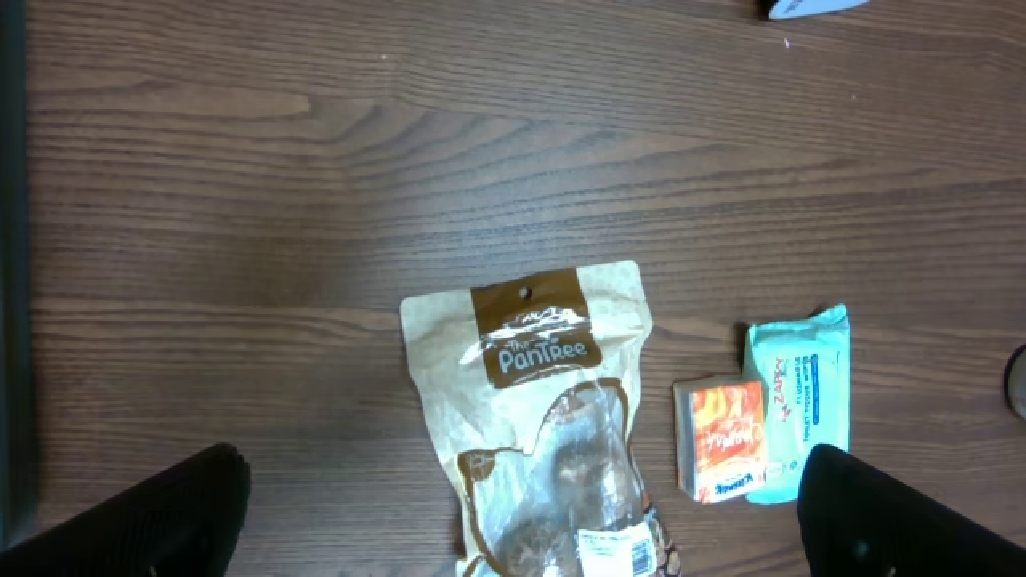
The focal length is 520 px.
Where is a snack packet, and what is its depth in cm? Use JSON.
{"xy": [521, 345], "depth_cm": 30.8}
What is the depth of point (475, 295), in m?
0.319
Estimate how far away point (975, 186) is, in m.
0.394
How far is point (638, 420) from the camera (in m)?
0.350
